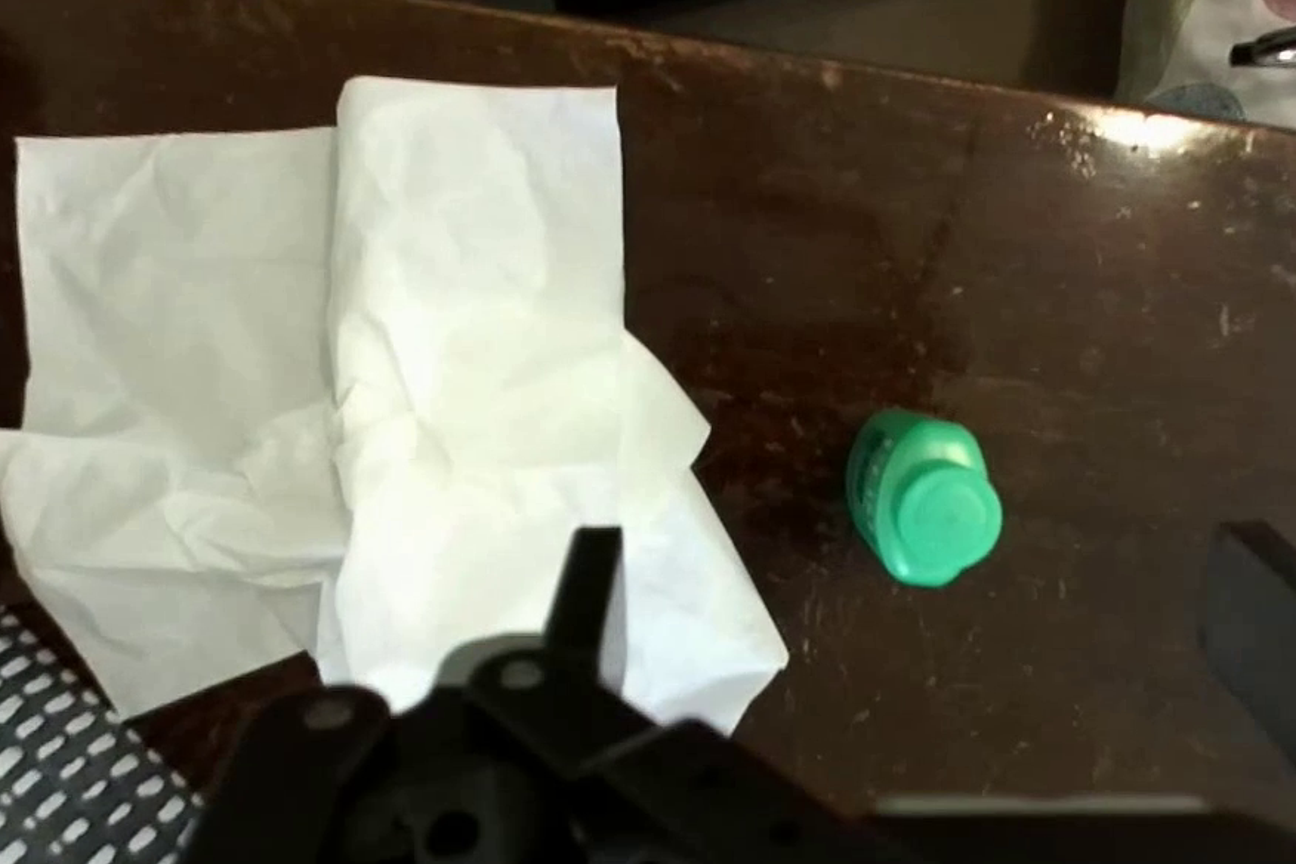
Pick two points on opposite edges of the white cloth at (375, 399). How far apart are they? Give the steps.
True span ≈ 20.1 cm
Edge pixels: (27, 390), (692, 408)
Apparent span = √((692 - 27)² + (408 - 390)²) = 665 px
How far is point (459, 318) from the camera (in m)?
0.296
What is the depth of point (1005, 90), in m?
0.316
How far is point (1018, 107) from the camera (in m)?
0.316
